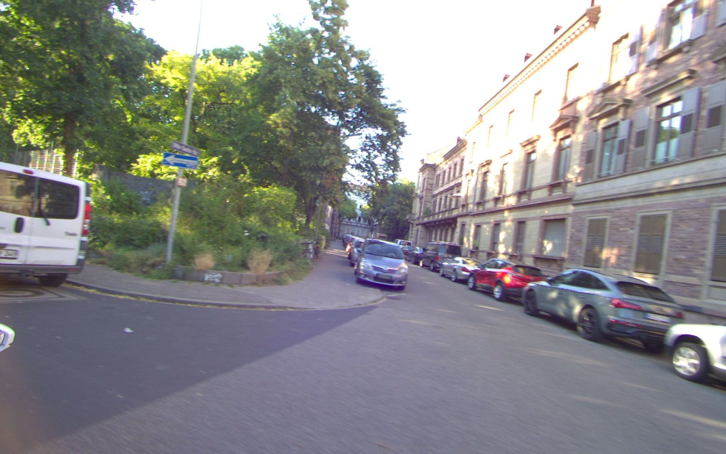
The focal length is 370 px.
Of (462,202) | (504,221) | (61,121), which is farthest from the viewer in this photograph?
(462,202)

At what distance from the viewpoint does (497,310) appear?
11604mm

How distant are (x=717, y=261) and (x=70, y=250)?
52.6 ft

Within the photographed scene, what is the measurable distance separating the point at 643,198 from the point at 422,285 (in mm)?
8783

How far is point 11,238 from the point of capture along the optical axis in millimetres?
5718

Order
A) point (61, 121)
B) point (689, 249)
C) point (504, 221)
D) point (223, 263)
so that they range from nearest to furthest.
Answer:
point (223, 263), point (689, 249), point (61, 121), point (504, 221)

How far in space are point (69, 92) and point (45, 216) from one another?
8.35 m

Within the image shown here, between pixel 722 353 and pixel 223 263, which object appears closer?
pixel 722 353

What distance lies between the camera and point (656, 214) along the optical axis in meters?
13.2

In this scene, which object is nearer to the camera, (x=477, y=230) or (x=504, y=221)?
(x=504, y=221)

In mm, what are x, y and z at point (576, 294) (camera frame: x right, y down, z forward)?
(5400, 1417, 9536)

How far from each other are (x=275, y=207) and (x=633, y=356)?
1284 centimetres

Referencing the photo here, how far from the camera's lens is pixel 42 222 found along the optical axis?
608 centimetres

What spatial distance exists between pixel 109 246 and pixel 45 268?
4122mm

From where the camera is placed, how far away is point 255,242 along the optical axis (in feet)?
36.9

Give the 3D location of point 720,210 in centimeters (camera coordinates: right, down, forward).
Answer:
(1045, -75, 1096)

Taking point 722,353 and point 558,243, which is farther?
point 558,243

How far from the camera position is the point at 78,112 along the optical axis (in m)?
13.0

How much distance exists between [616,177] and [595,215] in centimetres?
178

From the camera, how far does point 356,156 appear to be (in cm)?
2328

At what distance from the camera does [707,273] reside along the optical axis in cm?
1114

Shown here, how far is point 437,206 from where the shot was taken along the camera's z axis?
157 ft

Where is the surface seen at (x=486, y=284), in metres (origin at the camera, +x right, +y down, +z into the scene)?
(5.04, 1.86, 15.41)
